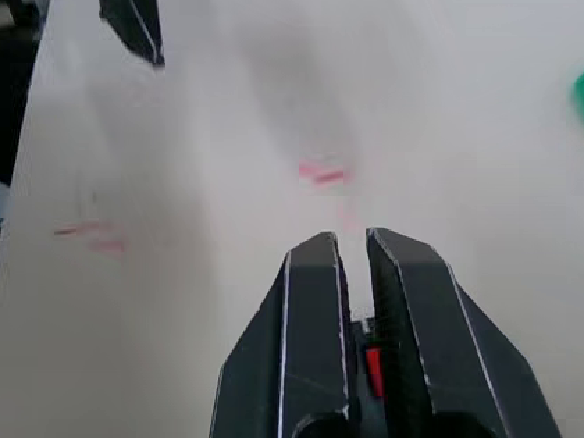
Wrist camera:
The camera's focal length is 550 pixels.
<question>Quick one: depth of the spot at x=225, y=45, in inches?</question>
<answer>~10.3 inches</answer>
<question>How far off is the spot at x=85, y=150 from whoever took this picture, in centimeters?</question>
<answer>~23.7 centimeters</answer>
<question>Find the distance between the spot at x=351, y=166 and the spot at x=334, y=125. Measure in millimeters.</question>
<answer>~23 millimeters</answer>
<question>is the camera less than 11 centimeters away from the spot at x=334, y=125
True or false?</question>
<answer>false</answer>
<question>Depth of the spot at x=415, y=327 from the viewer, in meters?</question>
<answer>~0.066 meters</answer>
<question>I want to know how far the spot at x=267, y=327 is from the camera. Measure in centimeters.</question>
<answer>~7.0 centimeters</answer>
